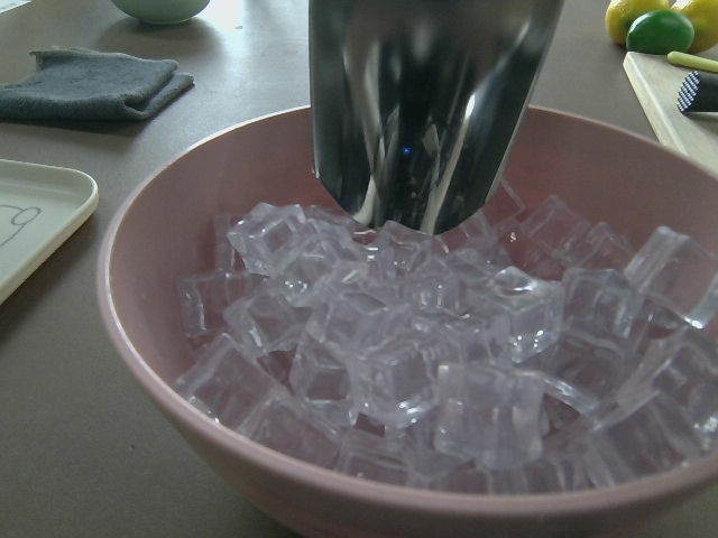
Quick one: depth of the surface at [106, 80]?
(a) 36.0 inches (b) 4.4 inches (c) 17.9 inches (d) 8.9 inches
(c) 17.9 inches
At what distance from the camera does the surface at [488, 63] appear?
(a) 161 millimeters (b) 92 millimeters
(a) 161 millimeters
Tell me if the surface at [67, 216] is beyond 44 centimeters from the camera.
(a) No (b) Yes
(a) No
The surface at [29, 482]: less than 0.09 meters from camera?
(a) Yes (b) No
(b) No
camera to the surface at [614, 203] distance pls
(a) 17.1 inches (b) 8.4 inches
(b) 8.4 inches
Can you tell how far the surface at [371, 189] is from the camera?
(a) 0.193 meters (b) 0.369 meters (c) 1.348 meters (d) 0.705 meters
(a) 0.193 meters
